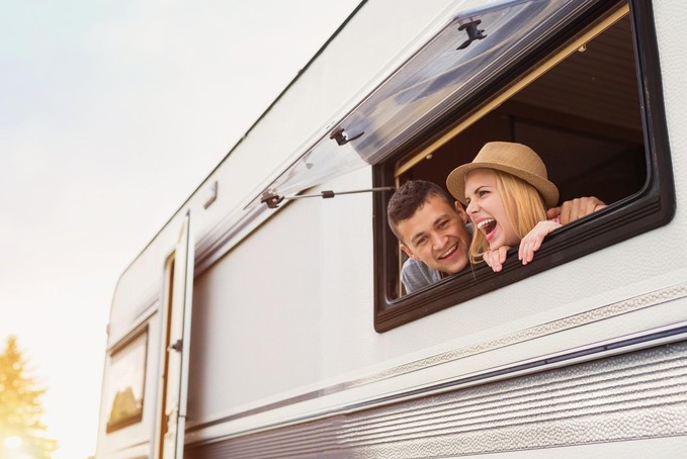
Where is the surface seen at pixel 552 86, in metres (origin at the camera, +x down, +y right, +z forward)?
(-0.52, 0.75, 2.82)

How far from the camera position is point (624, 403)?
1662 millimetres

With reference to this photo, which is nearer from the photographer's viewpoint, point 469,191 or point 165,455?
point 469,191

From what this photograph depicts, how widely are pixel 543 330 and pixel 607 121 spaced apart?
56.9 inches

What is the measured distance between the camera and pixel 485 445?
80.4 inches

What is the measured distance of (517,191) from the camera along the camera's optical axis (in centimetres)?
215

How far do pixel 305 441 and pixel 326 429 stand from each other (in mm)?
189

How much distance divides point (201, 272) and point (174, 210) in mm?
832

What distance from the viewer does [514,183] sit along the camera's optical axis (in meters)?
2.16

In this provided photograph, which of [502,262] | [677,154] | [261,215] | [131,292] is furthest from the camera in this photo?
[131,292]

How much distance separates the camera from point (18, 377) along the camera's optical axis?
99.0 feet

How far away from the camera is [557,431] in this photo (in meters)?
1.81

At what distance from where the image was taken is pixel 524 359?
194 cm

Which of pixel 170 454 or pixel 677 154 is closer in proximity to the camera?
pixel 677 154

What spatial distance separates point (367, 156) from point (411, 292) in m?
0.59

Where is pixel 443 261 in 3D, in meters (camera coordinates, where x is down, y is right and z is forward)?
(0.10, 0.31, 2.38)

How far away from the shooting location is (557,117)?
3.03m

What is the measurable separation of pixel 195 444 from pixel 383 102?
254 centimetres

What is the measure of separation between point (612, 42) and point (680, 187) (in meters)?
0.90

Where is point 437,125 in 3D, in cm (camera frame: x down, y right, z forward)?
(-33, 30, 253)

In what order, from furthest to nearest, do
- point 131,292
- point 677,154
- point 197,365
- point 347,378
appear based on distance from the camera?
1. point 131,292
2. point 197,365
3. point 347,378
4. point 677,154

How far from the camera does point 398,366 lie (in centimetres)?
249
